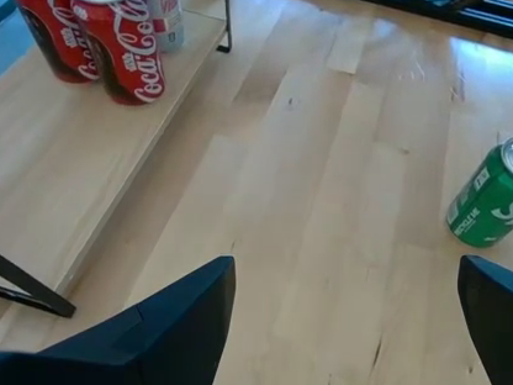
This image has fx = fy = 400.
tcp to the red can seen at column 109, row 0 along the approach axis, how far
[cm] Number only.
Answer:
28.3
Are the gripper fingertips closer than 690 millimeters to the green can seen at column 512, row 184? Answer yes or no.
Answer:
yes
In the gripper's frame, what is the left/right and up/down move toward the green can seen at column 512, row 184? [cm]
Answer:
right by 16.9 / down by 4.8
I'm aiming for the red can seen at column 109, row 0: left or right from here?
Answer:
left
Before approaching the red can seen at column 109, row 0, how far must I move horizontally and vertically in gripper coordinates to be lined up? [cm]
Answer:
left by 18.1 / up by 10.3
